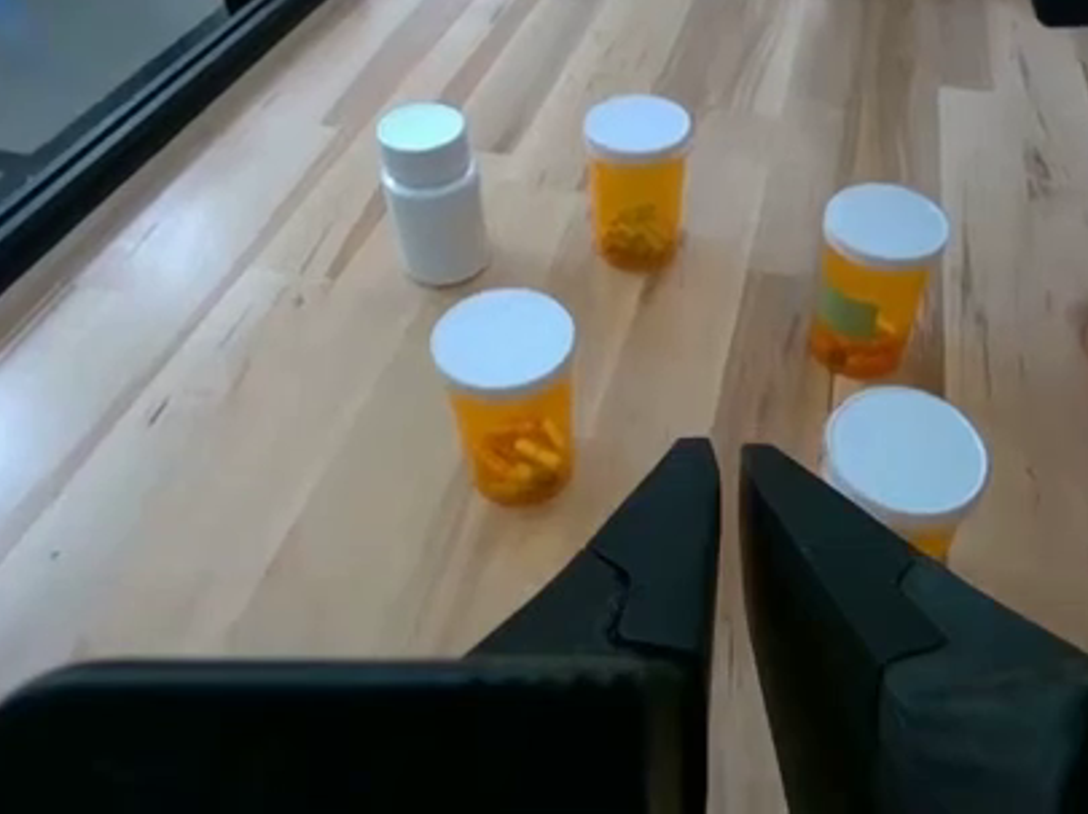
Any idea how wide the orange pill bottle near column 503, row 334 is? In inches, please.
I'd put it at 1.5 in.
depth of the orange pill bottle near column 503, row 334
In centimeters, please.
Depth: 27.3 cm.
